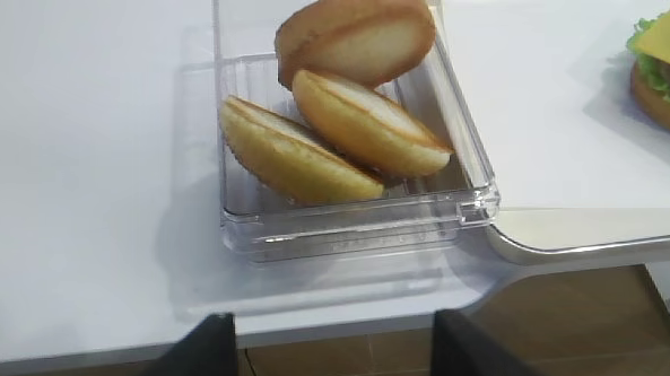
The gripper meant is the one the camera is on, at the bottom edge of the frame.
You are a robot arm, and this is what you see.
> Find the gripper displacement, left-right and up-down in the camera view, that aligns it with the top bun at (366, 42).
Right: 2.2 cm, up: 6.3 cm.
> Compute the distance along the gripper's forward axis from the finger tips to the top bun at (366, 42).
21.9 cm.
